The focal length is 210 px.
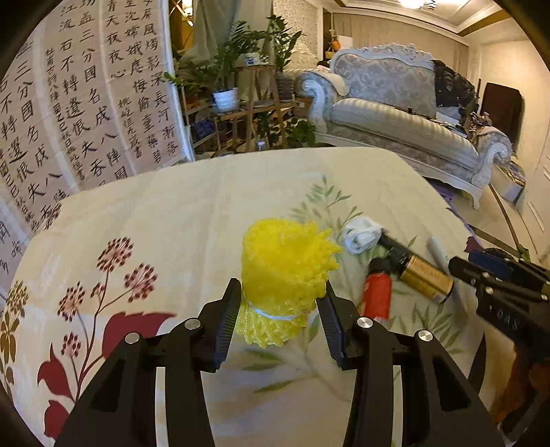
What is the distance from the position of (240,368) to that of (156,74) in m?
1.111

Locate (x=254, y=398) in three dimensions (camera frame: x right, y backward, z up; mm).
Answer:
(-15, -105, -109)

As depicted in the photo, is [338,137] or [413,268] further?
[338,137]

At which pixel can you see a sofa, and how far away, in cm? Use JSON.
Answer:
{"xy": [395, 116], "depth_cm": 119.1}

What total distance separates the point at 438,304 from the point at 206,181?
0.318 meters

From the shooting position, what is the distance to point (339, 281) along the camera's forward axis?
169mm

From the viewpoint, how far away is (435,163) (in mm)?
1224

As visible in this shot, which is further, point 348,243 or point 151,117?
point 151,117

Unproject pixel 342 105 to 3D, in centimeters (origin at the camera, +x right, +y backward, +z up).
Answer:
(48.8, -134.0, 95.2)

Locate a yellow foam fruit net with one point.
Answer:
(285, 261)

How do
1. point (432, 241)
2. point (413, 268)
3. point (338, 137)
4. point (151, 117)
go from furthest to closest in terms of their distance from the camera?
point (338, 137) → point (151, 117) → point (432, 241) → point (413, 268)

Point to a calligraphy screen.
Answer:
[69, 102]

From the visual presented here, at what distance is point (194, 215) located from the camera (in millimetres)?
232

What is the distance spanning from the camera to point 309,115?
1.527 m

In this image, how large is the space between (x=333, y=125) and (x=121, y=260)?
168.1cm

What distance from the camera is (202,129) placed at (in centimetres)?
128.7

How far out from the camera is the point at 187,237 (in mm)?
208

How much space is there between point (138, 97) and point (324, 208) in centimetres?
96.6

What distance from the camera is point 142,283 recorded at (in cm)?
16.6

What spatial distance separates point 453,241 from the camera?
0.188 meters
